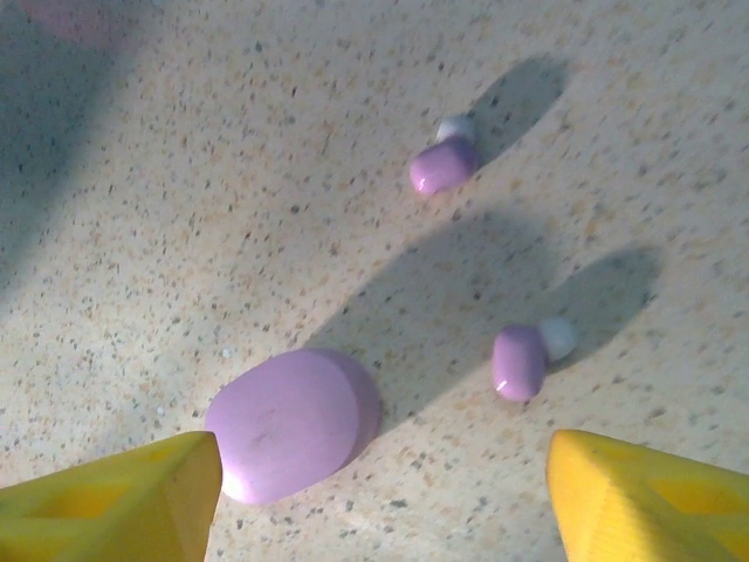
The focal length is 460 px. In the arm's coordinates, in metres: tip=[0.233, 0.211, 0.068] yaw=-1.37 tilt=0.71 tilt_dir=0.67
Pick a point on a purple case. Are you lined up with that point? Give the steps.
Purple case: at (290, 424)
Going straight down, the gripper lands at: (448, 420)
Error right in the picture: about -0.042 m
Error up in the picture: about 0.001 m
Picture right, in the arm's axes = (cos(yaw), sin(yaw)) = (cos(-1.37), sin(-1.37)) = (0.199, -0.980)
Picture up, in the arm's axes = (-sin(yaw), cos(yaw)) = (0.980, 0.199)
Move = error right * picture right + error up * picture up = -0.042 * (0.199, -0.980) + 0.001 * (0.980, 0.199) = (-0.007, 0.041) m
New position = tip + move = (0.233, 0.211) + (-0.007, 0.041) = (0.226, 0.252) m
Distance to move = sqrt((-0.007)^2 + 0.041^2) = 0.042 m
Lined up (within 0.02 m)? 0.042 >= 0.02, so no
